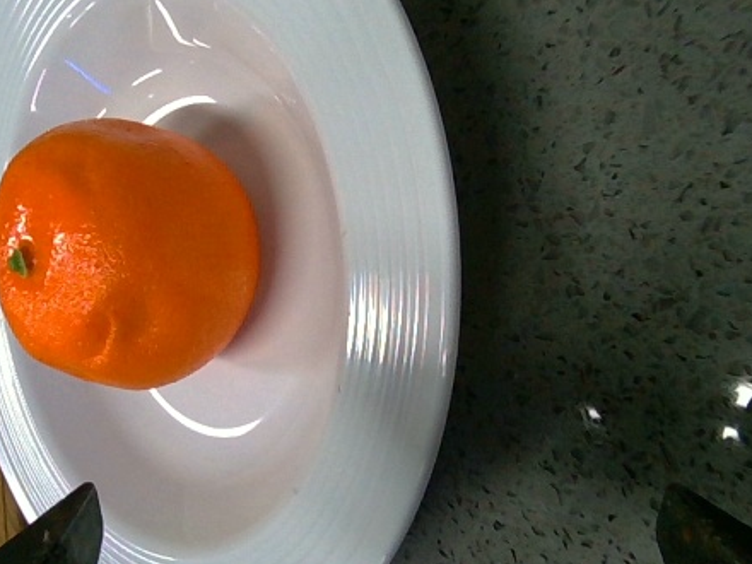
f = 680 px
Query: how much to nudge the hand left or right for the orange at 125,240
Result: Looks like 5.0 centimetres to the left.
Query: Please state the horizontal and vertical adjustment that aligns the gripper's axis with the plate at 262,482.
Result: Move 2.1 centimetres to the left and 5.5 centimetres down.
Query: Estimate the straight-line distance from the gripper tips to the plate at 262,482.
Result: The plate at 262,482 is 9.0 centimetres away.
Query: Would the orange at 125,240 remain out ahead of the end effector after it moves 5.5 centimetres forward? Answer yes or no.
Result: Yes.
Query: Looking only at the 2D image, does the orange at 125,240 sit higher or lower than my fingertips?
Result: The orange at 125,240 is higher in the 2D image.
